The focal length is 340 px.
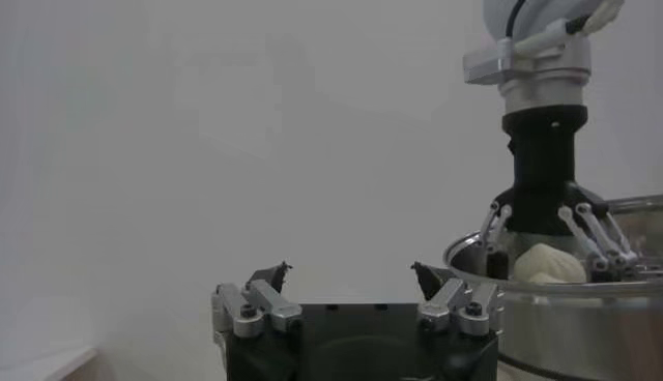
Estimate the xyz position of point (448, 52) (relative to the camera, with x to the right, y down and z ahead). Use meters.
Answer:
(0.214, -0.259, 0.631)

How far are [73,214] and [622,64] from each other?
106.4 centimetres

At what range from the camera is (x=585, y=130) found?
0.637 metres

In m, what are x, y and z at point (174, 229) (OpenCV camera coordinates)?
(-0.296, 0.070, 0.634)

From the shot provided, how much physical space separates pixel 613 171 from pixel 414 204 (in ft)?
1.262

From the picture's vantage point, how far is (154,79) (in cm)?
62.0

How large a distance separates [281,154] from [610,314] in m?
0.520

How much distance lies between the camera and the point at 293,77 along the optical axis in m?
0.628

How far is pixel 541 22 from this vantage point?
271mm

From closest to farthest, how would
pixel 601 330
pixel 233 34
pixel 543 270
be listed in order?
pixel 601 330 < pixel 543 270 < pixel 233 34

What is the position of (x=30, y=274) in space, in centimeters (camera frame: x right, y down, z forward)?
(-56.3, 15.4, 62.7)

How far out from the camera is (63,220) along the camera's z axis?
0.625m

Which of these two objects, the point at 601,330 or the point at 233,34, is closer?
the point at 601,330

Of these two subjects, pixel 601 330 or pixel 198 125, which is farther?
pixel 198 125

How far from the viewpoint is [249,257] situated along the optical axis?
64.1 centimetres

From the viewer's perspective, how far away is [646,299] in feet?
0.682

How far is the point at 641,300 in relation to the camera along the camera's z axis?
0.209 meters

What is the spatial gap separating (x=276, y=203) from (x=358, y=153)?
18.0 centimetres

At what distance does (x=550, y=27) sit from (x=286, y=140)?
1.481 ft

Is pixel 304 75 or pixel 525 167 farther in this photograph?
pixel 304 75

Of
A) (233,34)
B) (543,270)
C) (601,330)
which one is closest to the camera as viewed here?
(601,330)

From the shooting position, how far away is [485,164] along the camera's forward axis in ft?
2.100

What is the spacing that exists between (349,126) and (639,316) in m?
0.495
